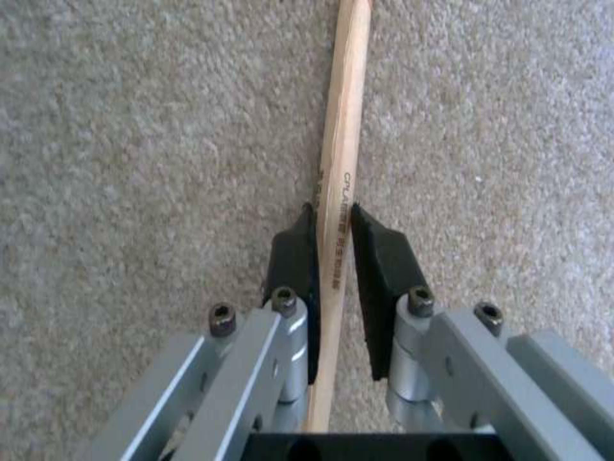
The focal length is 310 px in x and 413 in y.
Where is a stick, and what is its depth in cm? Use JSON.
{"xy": [343, 127], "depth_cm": 12.2}
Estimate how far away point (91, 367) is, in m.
0.106
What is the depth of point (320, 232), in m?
0.118
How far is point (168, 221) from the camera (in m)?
0.116
